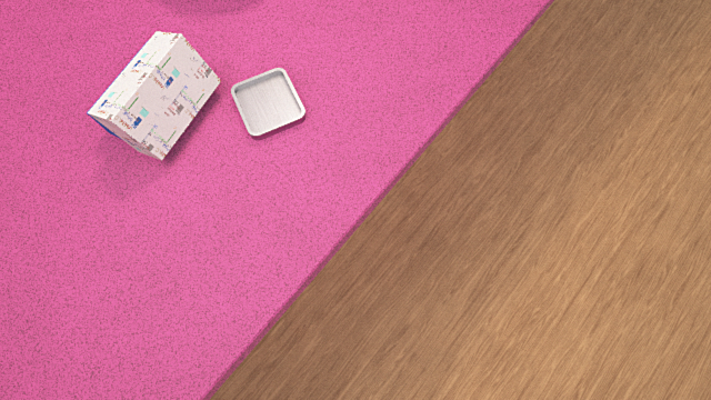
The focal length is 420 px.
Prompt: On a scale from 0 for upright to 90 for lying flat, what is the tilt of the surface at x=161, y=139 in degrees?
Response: 22

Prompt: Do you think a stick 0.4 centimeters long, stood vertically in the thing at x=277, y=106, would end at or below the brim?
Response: yes

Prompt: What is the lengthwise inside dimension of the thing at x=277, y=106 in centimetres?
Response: 7.1

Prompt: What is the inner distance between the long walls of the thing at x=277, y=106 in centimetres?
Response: 6.3

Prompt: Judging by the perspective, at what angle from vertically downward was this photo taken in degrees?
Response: 20

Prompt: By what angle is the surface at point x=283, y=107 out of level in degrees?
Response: 0

